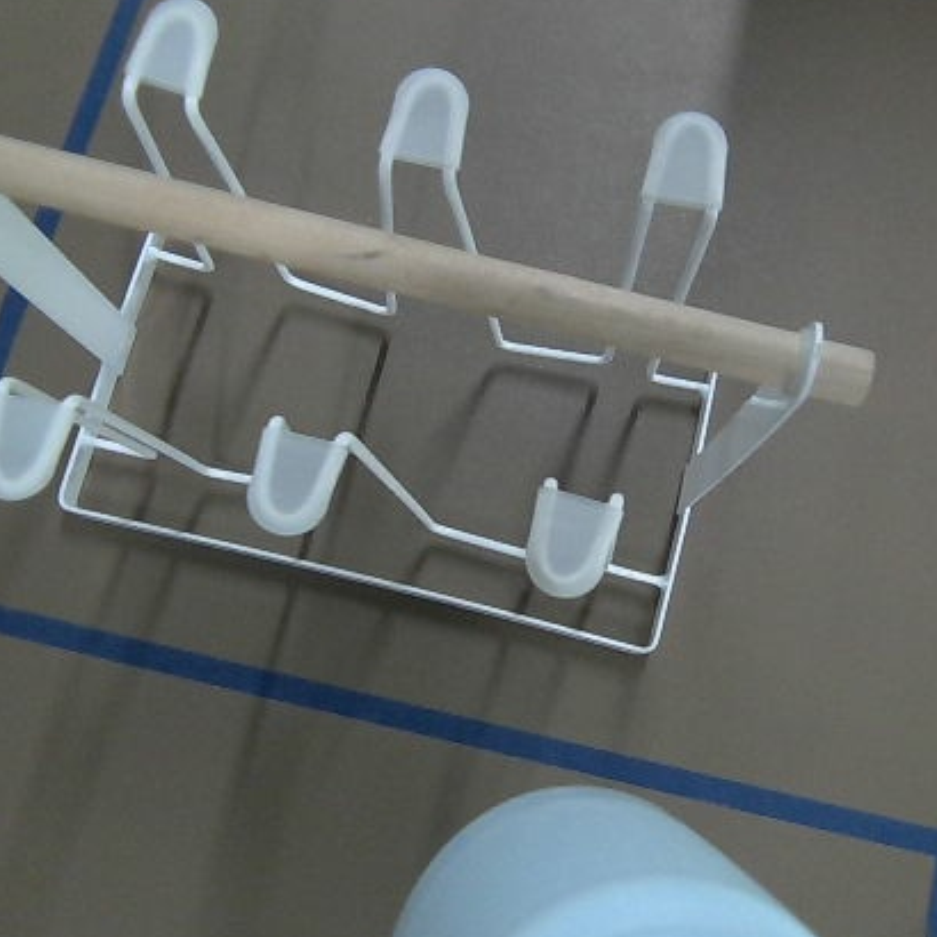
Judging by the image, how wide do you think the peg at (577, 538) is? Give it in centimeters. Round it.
That'd be about 2 cm.
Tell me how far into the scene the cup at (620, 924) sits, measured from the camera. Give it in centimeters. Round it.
14 cm.
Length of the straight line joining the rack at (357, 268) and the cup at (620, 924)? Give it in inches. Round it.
Estimated: 6 in.
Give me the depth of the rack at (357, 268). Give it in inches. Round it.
Depth: 10 in.
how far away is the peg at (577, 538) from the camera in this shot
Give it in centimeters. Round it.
25 cm.
